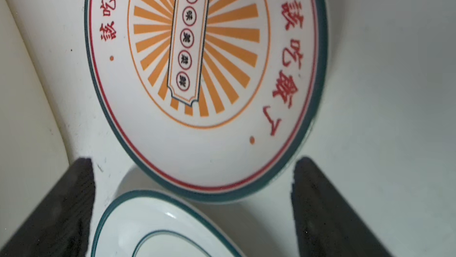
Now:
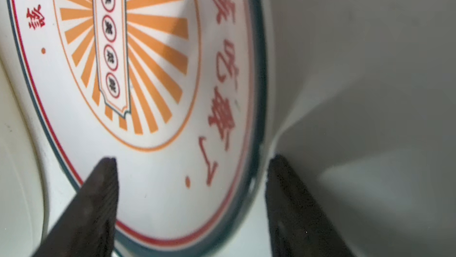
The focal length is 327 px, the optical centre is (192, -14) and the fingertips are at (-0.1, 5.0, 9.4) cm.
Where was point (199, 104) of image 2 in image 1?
[265, 84]
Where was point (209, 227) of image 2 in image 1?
[271, 163]
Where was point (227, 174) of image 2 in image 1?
[289, 123]
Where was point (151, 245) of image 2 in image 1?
[213, 191]
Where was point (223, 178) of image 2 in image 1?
[286, 127]
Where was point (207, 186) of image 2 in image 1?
[271, 137]
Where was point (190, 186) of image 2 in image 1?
[254, 142]
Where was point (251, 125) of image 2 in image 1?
[313, 87]
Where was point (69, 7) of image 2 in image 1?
[145, 23]
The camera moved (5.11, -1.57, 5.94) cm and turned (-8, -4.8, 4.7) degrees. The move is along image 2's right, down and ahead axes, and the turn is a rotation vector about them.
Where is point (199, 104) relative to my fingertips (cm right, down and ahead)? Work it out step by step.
Match in image 1: (265, 84)
Lens distortion: small
Corrected for the turn = (265, 84) rotated by (8, 4.8, -4.7) degrees = (298, 30)
Parallax in x = 298 − 199 = 99 px
Pixels from centre = 298 − 192 = 106 px
Depth = (focal length × move right − pixels from centre × move ahead) ÷ parallax = (327 × 5.11 − 106 × 5.94) ÷ 99 = (1670.97 − 629.64) ÷ 99 = 1041.33 ÷ 99 = 10.5 cm
Right of the camera ≈ 0.2 cm
Down from the camera ≈ 3.5 cm
From the fingertips = (right, down, depth) − fingertips = (0.2, 3.5, 10.5) − (-0.1, 5.0, 9.4) = (0.3, -1.5, 1.1) cm
If I closed now, would that point be between the fingertips? no
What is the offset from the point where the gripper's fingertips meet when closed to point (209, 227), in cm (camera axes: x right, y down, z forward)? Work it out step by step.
Match in image 1: (271, 163)
Lens distortion: small
Corrected for the turn = (271, 163) rotated by (8, 4.8, -4.7) degrees = (307, 104)
Parallax in y = 104 − 227 = -123 px
Pixels from centre = 104 − (-14) = 118 px
Depth = (focal length × move down − pixels from centre × move ahead) ÷ parallax = (327 × (-1.57) − 118 × 5.94) ÷ (-123) = (-513.39 − 700.92) ÷ (-123) = -1214.31 ÷ (-123) = 9.9 cm
Right of the camera ≈ 0.5 cm
Down from the camera ≈ 6.8 cm
From the fingertips = (right, down, depth) − fingertips = (0.5, 6.8, 9.9) − (-0.1, 5.0, 9.4) = (0.6, 1.8, 0.5) cm
If I closed now, would that point be between the fingertips? maybe
